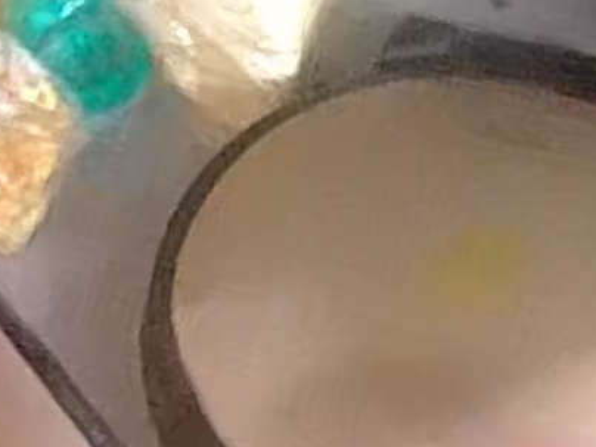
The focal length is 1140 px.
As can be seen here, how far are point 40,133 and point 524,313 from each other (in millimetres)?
308

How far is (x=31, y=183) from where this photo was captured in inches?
27.11

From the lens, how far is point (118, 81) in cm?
75.5

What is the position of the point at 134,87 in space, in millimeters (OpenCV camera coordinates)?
(-109, -91, 758)

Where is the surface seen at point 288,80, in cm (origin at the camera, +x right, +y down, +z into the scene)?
(-0.6, -8.7, 69.0)

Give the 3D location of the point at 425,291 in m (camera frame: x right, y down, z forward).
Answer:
(0.062, 0.032, 0.554)

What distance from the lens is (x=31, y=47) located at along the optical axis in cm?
73.1

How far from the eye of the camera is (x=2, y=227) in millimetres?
693

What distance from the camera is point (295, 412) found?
20.50 inches

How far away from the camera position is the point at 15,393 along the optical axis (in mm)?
797

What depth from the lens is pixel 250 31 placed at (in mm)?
664

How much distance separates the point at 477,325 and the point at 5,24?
1.191 ft

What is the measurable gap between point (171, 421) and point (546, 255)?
196 millimetres

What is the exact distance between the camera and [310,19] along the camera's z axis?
706mm

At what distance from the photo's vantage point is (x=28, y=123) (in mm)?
675

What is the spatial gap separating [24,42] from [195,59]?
0.12 metres
